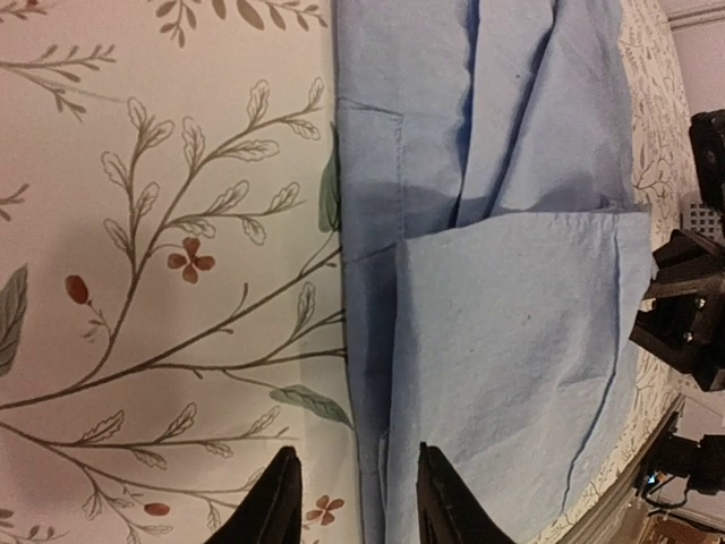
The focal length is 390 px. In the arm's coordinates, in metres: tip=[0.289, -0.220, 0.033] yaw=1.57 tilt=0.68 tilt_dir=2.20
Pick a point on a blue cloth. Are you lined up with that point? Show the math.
Blue cloth: pixel (454, 141)
Going straight down, the gripper lands at: (307, 418)
Error right in the picture: about 0.063 m
Error up in the picture: about 0.098 m
Picture right, in the arm's axes = (cos(yaw), sin(yaw)) = (cos(1.57), sin(1.57)) = (0.001, 1.000)
Picture up, in the arm's axes = (-sin(yaw), cos(yaw)) = (-1.000, 0.001)
Move = error right * picture right + error up * picture up = 0.063 * (0.001, 1.000) + 0.098 * (-1.000, 0.001) = (-0.098, 0.063) m
Goal = tip + move = (0.289, -0.220) + (-0.098, 0.063) = (0.191, -0.157) m
Distance to move = sqrt((-0.098)^2 + 0.063^2) = 0.117 m
Lined up (within 0.02 m)? 0.117 >= 0.02, so no
